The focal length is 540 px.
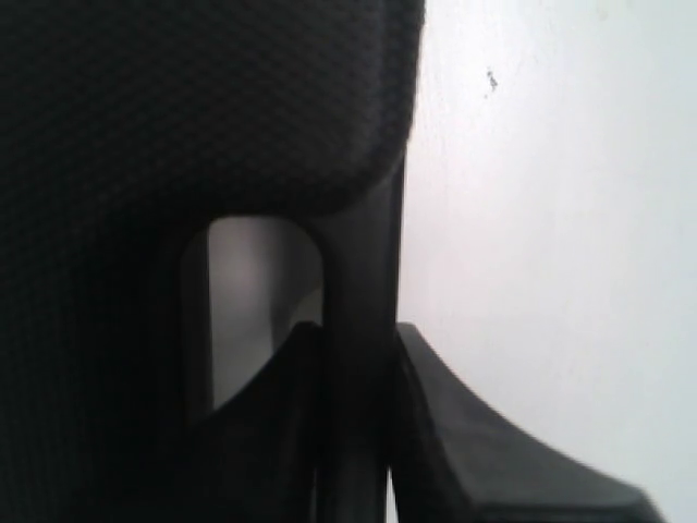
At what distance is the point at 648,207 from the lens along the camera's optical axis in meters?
0.143

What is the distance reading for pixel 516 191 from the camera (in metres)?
0.139

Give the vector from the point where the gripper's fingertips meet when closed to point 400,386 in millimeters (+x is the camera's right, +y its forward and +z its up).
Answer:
(8, -26, 8)

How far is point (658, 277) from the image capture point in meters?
0.149

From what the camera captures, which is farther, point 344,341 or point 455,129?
point 455,129

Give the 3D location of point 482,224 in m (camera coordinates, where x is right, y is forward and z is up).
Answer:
(0.035, 0.140, 0.004)

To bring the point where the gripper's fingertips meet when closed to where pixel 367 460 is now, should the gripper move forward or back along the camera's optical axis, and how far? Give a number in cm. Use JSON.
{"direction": "back", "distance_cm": 1.8}

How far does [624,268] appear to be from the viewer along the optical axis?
0.484 ft

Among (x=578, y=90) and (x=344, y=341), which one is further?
(x=578, y=90)

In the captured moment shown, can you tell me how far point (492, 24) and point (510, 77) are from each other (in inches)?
0.51

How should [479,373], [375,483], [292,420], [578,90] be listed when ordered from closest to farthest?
[292,420] → [375,483] → [578,90] → [479,373]

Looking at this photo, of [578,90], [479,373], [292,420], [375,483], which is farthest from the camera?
[479,373]

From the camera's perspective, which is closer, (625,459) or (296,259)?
(296,259)

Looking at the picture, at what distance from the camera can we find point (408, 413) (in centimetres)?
8.3

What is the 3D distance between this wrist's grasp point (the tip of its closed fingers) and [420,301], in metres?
0.035

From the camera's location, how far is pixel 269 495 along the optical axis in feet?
0.194

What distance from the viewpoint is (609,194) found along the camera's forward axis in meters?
0.141

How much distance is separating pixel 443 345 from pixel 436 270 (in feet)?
0.074

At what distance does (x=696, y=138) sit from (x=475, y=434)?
112mm

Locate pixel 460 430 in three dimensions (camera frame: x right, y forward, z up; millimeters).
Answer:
(15, 71, -25)

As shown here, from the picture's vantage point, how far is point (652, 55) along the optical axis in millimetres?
132

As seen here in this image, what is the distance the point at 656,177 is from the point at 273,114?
0.363ft

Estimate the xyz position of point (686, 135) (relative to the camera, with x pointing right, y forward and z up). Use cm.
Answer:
(8.7, 13.8, 2.6)

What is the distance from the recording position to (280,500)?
0.065 meters

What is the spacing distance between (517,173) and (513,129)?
0.011 metres

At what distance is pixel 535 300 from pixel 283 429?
95 mm

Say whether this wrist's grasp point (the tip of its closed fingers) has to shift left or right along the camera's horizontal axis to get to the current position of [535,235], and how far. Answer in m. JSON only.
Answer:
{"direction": "right", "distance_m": 0.048}
